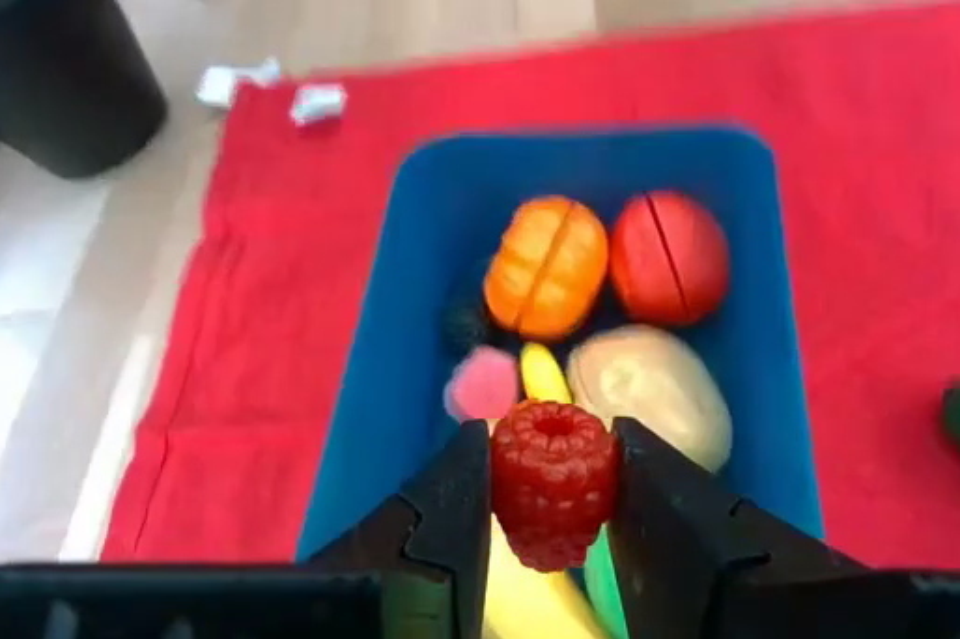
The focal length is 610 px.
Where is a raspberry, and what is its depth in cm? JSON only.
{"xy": [550, 481], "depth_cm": 8.5}
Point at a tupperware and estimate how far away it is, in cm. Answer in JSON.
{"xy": [374, 355], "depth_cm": 18.9}
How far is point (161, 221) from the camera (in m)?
0.32
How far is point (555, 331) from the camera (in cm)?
21.7
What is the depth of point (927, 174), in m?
0.25
